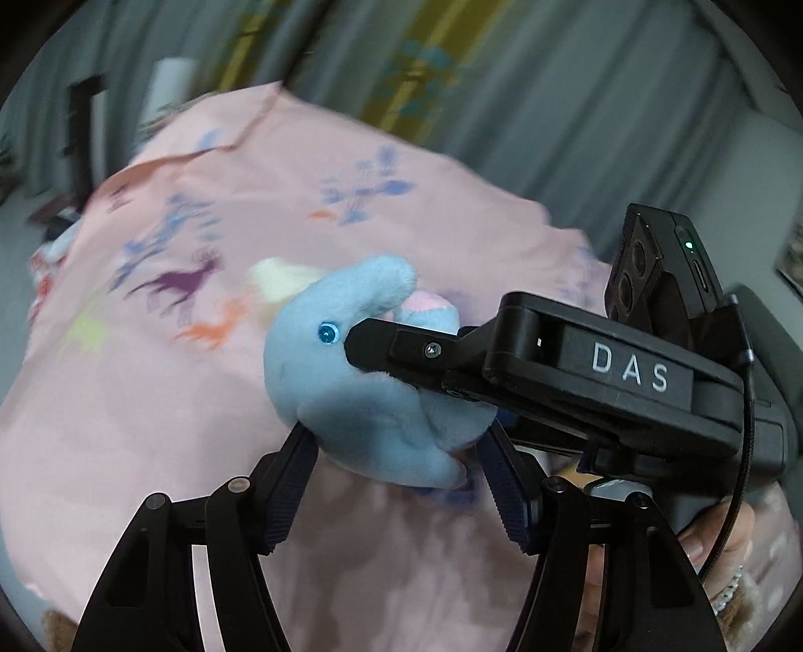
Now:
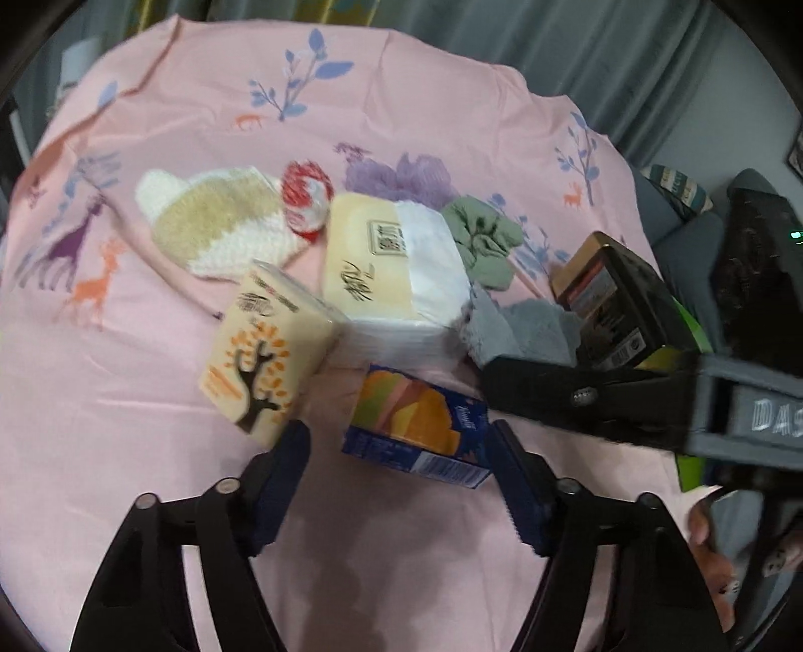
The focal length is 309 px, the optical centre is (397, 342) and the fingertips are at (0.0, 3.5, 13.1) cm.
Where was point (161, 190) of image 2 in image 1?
[284, 278]
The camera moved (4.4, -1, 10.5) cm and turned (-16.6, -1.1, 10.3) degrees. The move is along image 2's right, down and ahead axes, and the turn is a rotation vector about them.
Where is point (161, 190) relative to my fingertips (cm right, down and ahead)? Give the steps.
In image 1: (284, 278)
Lens distortion: too large to triangulate
Estimated depth ~ 15.4 cm
Right of the camera ~ -17.0 cm
Down from the camera ~ -11.0 cm
Offset = (right, down, depth) - fingertips = (-17.0, -11.0, 15.4) - (0.0, 3.5, 13.1) = (-17.0, -14.5, 2.3) cm
Between the fingers? no
